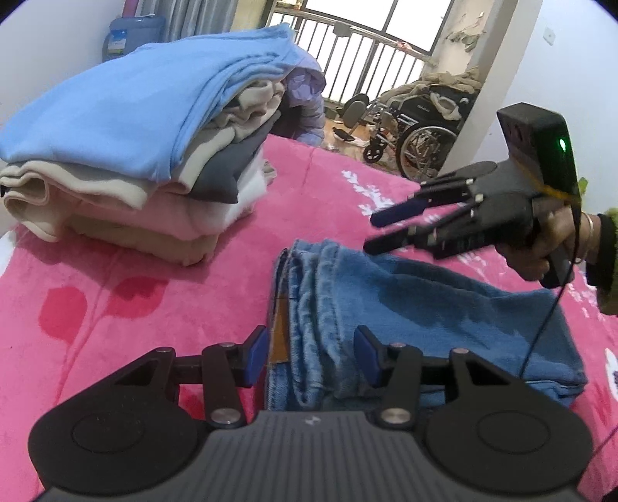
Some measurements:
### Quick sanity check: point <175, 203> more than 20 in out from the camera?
no

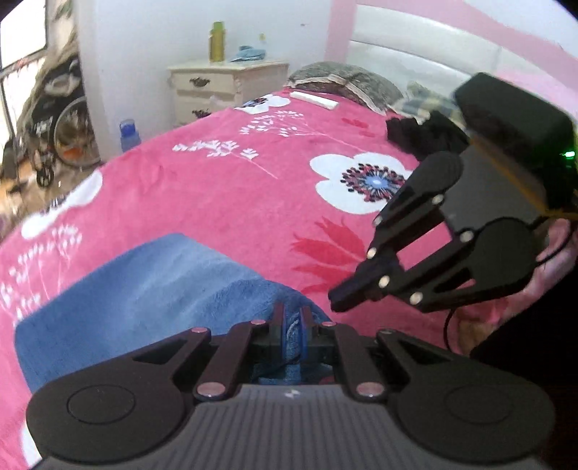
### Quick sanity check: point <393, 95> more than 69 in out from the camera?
no

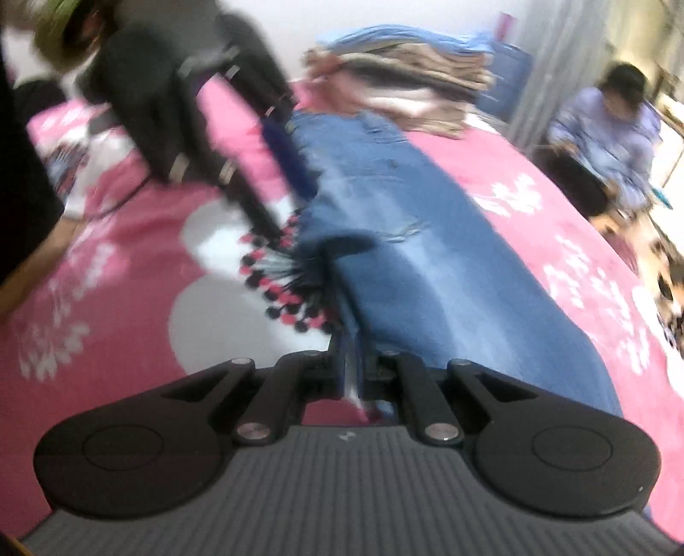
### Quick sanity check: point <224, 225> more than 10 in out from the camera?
no

